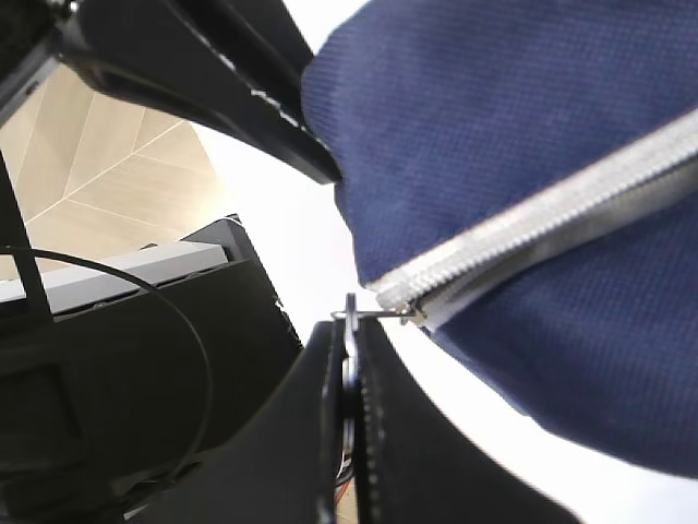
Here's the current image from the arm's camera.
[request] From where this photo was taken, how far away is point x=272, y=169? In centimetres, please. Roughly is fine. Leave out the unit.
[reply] 34
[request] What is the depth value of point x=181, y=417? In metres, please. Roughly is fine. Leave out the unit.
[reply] 0.65
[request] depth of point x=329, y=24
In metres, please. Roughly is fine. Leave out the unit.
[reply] 0.34
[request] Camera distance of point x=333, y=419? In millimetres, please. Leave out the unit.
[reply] 81
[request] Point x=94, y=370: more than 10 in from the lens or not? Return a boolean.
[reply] True
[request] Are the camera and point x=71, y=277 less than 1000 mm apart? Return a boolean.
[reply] True
